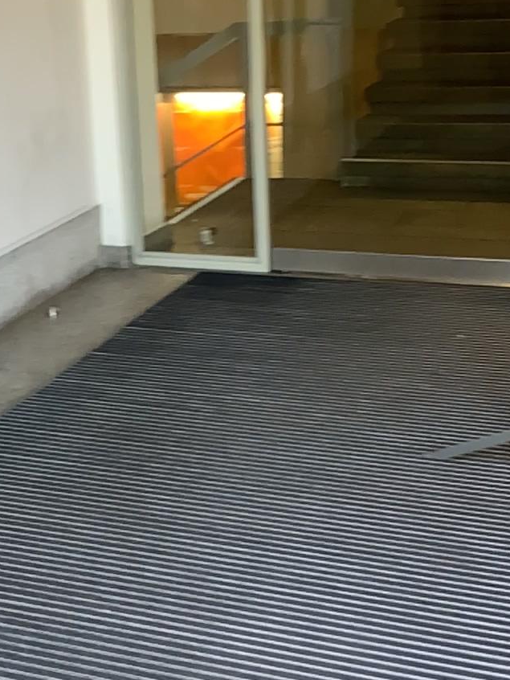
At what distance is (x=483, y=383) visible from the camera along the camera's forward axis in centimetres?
435

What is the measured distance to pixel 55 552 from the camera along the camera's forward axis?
328 centimetres

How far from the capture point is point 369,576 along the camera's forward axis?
3.14m

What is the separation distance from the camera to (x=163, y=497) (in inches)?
141

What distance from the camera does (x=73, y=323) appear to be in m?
4.91

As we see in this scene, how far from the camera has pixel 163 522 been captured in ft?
11.3

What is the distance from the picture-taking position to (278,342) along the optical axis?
4.72 m
